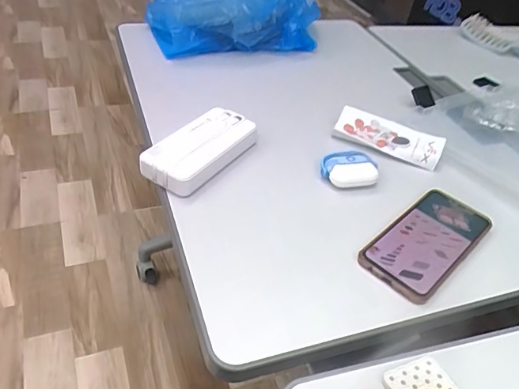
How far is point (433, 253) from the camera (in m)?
0.47
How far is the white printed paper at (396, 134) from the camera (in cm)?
59.5
